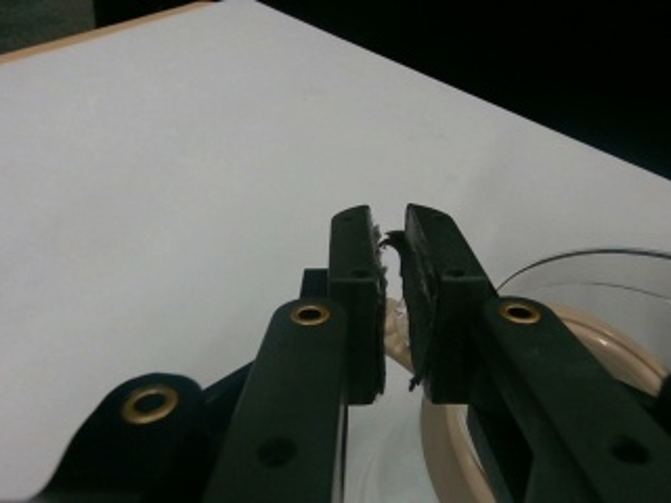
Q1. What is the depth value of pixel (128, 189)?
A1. It's roughly 27.0cm from the lens.

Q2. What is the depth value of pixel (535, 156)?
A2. It's roughly 40.0cm from the lens.

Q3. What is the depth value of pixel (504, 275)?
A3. It's roughly 28.3cm from the lens.

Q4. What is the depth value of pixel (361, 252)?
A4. It's roughly 9.0cm from the lens.

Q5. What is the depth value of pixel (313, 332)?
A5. It's roughly 7.1cm from the lens.

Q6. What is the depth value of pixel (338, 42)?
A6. It's roughly 48.9cm from the lens.

